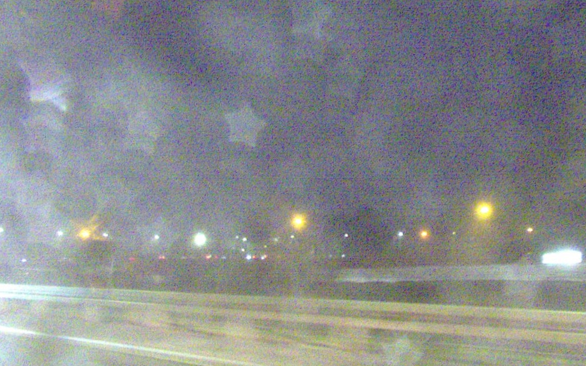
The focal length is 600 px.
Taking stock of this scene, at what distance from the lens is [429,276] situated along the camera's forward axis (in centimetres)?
1180

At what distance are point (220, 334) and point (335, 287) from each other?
440 cm

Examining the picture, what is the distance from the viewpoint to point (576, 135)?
12693 millimetres

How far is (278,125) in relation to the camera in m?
2.48

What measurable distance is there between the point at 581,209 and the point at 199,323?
828 cm

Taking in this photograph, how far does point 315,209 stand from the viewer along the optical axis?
22.0m

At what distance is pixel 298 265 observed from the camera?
1480 cm

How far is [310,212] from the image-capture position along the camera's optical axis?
2271 cm

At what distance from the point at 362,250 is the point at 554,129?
4858 millimetres

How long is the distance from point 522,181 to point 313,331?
564 centimetres

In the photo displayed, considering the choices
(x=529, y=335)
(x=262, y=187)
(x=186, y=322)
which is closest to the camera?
(x=529, y=335)

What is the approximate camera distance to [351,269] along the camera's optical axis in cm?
1334

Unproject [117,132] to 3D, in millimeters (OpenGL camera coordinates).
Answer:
(-815, 224, -2868)

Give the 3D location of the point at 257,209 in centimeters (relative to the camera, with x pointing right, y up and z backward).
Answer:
(-135, -99, -2300)

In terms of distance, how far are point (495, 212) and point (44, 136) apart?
40.7 feet

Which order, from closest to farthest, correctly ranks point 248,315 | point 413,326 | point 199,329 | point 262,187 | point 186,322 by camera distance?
point 413,326
point 248,315
point 199,329
point 186,322
point 262,187

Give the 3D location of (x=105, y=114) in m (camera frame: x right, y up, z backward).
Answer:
(-0.87, 0.30, -2.87)

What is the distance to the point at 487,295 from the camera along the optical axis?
10.6 m

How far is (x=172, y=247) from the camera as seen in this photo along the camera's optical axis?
1919 cm

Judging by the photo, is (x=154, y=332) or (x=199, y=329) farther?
(x=199, y=329)

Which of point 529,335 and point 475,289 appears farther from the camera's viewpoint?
point 475,289

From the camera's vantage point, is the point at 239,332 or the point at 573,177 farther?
the point at 573,177

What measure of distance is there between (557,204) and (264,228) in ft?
38.9
